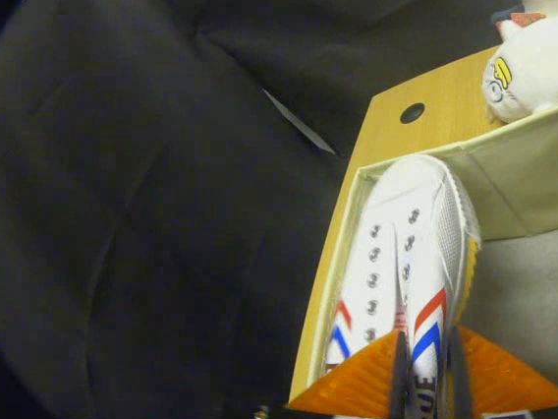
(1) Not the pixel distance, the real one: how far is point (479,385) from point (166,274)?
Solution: roughly 0.800m
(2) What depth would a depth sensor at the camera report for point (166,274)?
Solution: roughly 0.779m
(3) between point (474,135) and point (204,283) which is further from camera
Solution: point (204,283)
